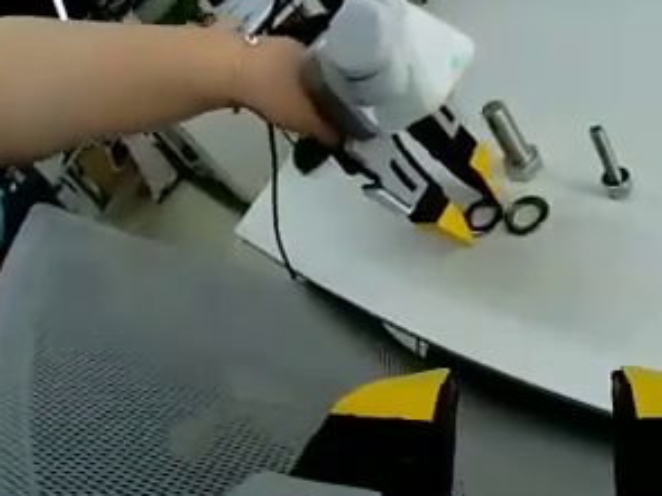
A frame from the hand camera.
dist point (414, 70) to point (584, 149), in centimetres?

roughly 19.1 centimetres

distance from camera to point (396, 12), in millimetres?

About 201 millimetres.

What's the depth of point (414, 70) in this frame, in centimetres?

About 21.6 centimetres.

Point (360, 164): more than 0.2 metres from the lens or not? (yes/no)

Yes

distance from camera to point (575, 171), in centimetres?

Roughly 31.8 centimetres from the viewpoint.

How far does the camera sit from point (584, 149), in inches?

I'd estimate 12.8 inches.

